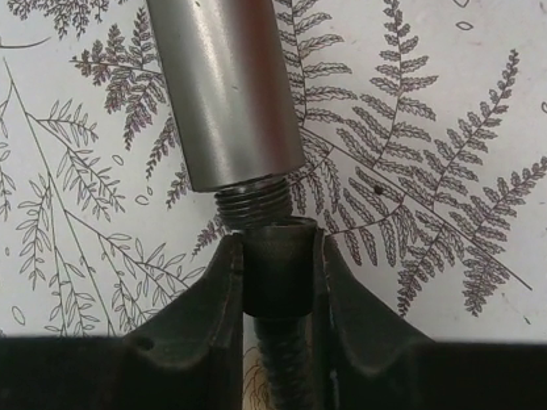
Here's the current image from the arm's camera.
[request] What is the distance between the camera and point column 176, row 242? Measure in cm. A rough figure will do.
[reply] 17 cm
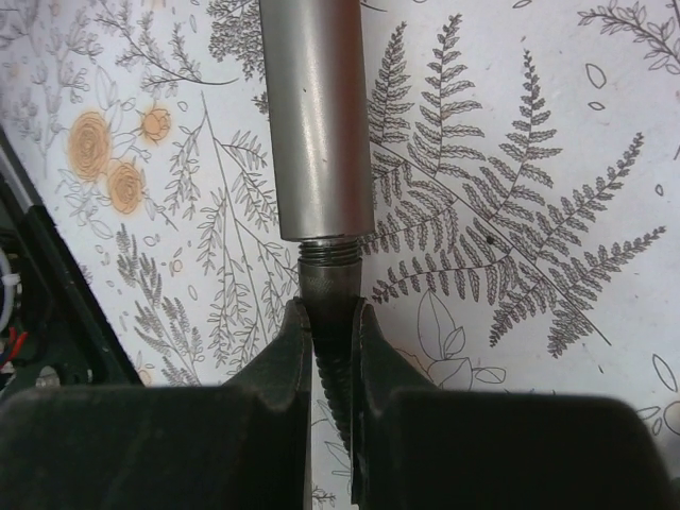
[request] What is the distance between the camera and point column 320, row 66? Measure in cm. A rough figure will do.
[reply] 11 cm
